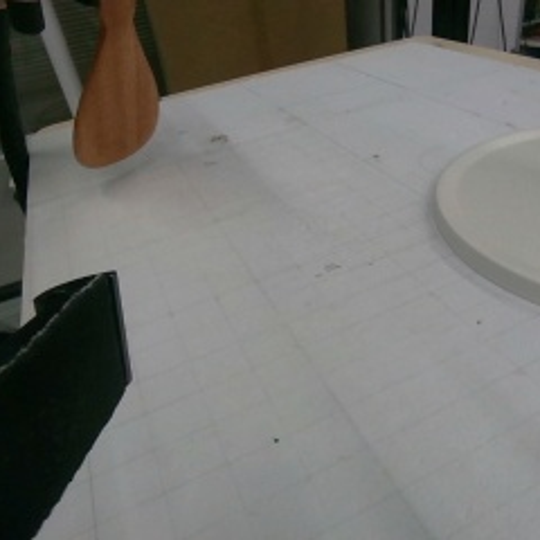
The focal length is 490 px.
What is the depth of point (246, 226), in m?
0.316
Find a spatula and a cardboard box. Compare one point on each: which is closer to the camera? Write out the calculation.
Spatula: pixel (118, 106), depth ~ 35.6 cm
Cardboard box: pixel (223, 39), depth ~ 183.9 cm
Depths: 35.6 < 183.9
Closer: spatula
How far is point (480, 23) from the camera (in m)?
1.619
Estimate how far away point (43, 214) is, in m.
0.366
